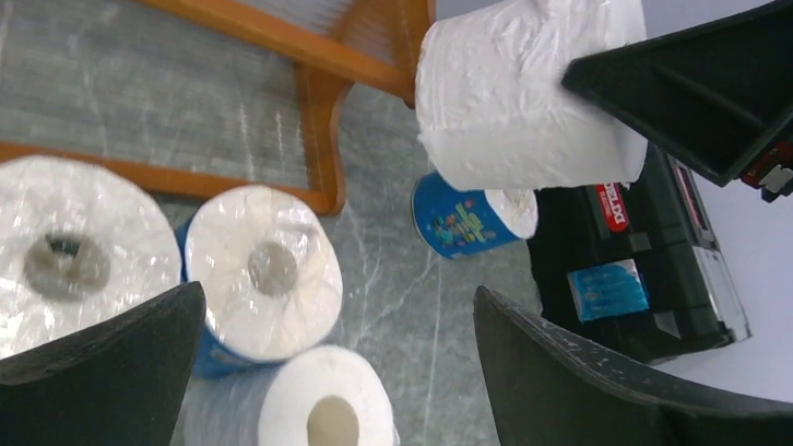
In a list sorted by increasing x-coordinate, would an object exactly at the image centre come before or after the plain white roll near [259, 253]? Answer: After.
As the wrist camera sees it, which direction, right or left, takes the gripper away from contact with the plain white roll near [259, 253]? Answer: Right.
